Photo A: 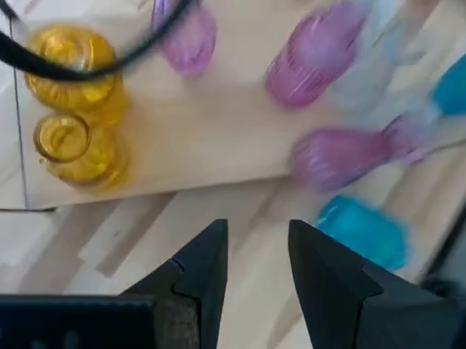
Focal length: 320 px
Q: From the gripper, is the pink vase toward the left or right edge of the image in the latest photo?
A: Right.
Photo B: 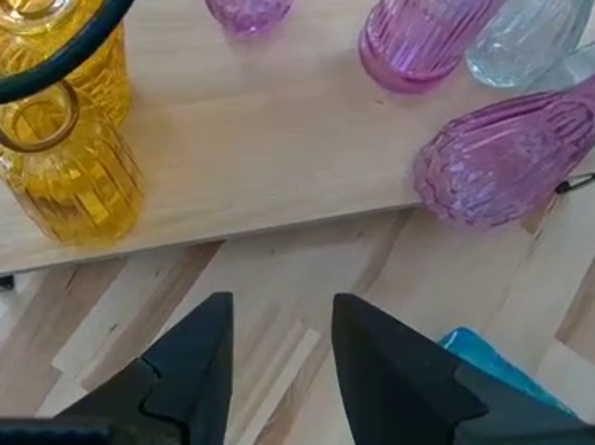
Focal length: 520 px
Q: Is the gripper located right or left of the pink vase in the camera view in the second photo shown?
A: Left.
